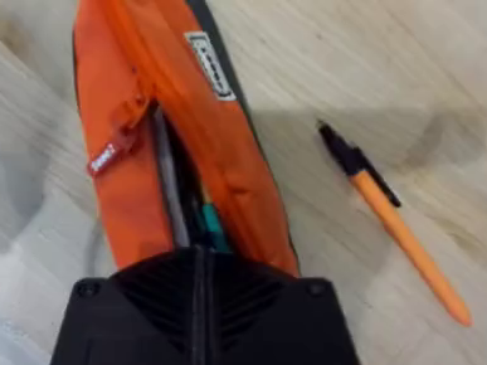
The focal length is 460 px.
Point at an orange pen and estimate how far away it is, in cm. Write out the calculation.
Location: (400, 227)
Endpoints: (324, 123), (472, 322)
Span in pixels = √((472 - 324)² + (322 - 123)²) = 248 px
True span ≈ 14.8 cm
Depth = focal length · true span / span in pixels = 460 · 14.8 / 248 = 27.5 cm
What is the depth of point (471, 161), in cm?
26.4
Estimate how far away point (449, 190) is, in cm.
26.7
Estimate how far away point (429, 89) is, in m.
0.260
